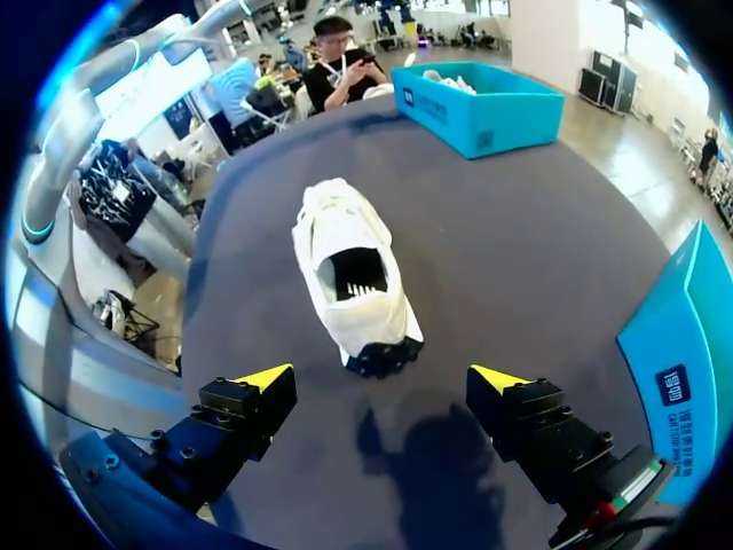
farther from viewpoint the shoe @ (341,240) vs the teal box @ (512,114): teal box
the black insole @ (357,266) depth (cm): 27.8
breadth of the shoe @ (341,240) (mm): 85
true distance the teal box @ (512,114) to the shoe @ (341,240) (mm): 426
